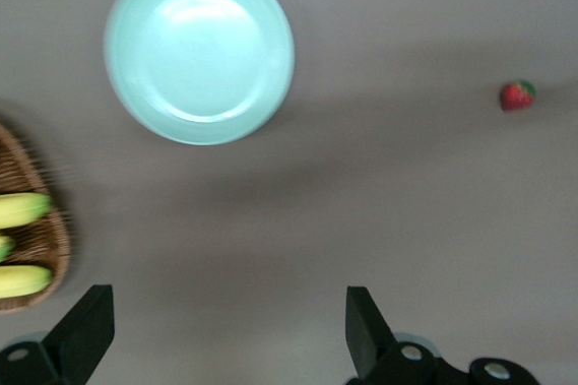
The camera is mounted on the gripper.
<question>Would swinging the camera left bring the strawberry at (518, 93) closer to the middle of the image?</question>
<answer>no</answer>
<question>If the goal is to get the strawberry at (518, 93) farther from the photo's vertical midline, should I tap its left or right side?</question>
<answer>left</answer>
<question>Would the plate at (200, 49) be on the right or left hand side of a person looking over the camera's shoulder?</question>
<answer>left</answer>
